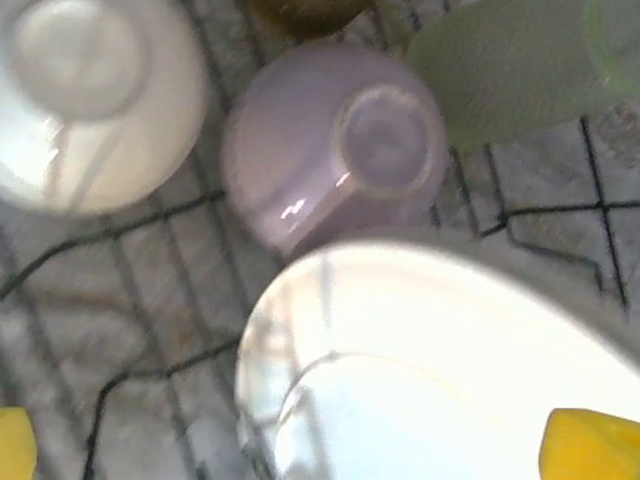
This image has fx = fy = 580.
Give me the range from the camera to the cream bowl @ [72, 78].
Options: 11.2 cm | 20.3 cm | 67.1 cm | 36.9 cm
20.3 cm
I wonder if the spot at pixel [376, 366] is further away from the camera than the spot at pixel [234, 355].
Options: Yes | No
No
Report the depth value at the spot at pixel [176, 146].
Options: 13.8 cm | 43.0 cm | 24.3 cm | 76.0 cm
24.3 cm
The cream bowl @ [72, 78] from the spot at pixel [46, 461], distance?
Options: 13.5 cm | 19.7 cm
19.7 cm
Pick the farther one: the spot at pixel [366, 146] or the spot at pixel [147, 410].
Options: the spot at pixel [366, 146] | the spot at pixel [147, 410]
the spot at pixel [147, 410]
